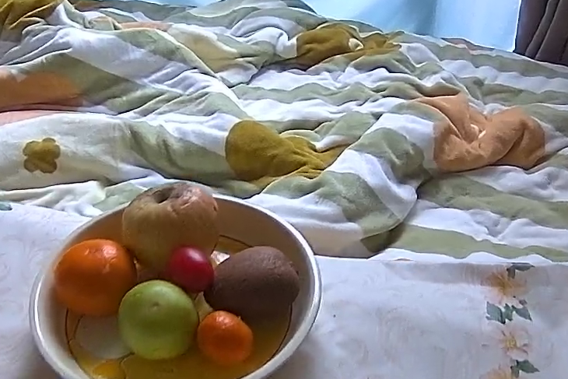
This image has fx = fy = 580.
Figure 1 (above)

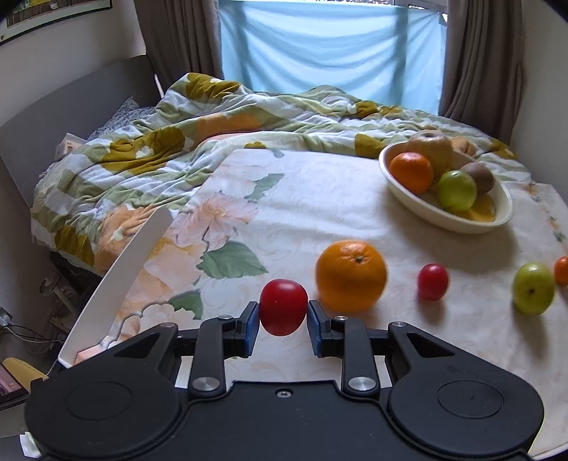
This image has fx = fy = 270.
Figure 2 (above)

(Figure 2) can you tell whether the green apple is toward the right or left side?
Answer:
Right
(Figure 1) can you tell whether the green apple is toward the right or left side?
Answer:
Left
